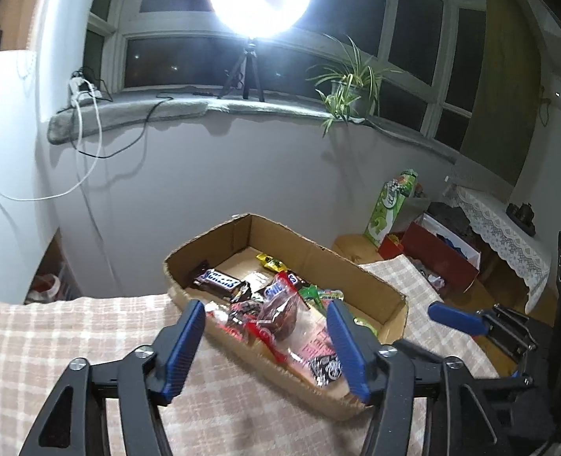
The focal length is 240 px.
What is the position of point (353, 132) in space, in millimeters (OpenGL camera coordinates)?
(224, 293, -677)

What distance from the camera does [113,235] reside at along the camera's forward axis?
57.8cm

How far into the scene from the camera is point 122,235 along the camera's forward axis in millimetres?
590

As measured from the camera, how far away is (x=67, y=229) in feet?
1.646

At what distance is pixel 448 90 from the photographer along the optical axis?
1.455 m

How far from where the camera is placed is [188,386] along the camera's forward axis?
0.614ft

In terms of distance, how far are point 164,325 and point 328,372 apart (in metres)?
0.186

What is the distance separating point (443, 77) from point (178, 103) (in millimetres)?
2135

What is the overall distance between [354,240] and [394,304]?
66.8 cm

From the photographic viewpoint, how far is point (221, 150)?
0.577 m

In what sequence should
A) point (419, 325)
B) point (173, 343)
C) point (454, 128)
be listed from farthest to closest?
point (454, 128) → point (419, 325) → point (173, 343)

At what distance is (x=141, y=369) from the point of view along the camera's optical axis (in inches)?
2.21

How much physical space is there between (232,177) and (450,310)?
22.86 inches

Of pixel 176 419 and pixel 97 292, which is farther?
pixel 97 292

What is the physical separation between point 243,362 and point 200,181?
491 mm

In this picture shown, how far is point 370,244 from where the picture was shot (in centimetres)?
91.4

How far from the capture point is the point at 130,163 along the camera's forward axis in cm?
50.2

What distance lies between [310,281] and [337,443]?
22.3 centimetres

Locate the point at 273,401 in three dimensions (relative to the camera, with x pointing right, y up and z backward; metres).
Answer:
(-0.004, -0.171, -0.194)

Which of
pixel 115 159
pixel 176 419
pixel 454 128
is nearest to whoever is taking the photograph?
pixel 176 419

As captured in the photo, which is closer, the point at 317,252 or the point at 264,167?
the point at 317,252

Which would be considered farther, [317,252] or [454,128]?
[454,128]

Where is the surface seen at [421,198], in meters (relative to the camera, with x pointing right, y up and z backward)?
(0.540, 0.120, -0.809)
